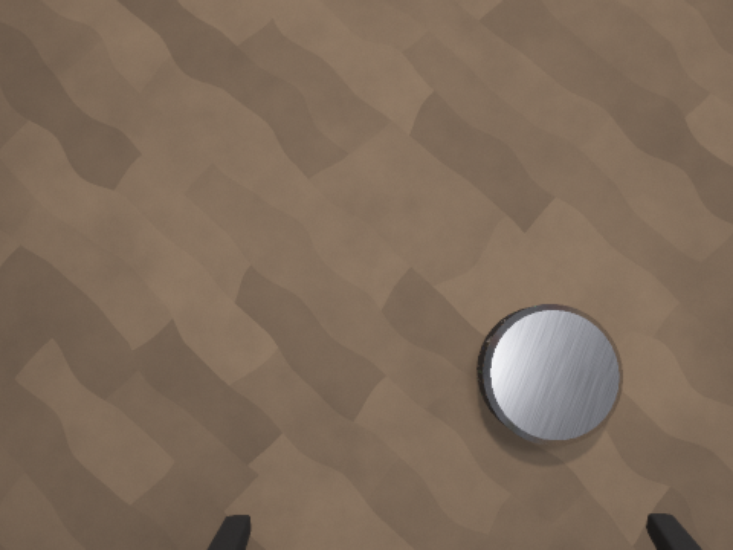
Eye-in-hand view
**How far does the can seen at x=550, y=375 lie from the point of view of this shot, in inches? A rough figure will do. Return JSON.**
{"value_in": 13}

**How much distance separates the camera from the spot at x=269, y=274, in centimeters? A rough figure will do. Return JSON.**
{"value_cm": 38}

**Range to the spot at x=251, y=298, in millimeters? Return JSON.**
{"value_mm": 382}

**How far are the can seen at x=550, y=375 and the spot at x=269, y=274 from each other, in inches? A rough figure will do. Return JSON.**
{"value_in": 8}

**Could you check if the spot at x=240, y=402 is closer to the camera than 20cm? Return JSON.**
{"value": false}

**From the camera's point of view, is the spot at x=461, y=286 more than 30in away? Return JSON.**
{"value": false}

